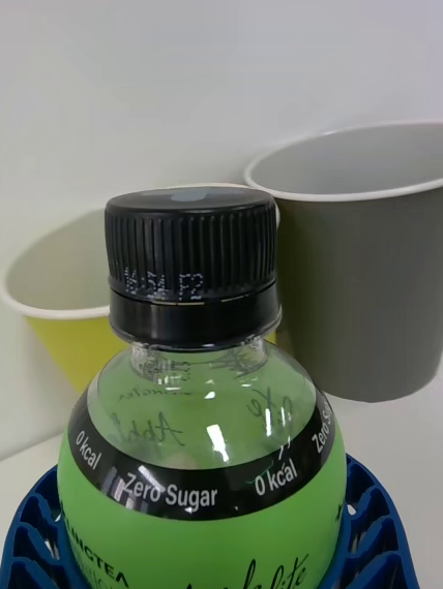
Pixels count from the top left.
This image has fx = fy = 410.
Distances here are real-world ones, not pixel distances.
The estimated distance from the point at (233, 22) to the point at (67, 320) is 31.5 cm.
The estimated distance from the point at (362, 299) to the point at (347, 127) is 22.7 cm.
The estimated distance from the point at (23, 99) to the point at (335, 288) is 30.0 cm.
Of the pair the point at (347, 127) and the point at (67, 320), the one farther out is the point at (347, 127).
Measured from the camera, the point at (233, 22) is 37.3 cm away.
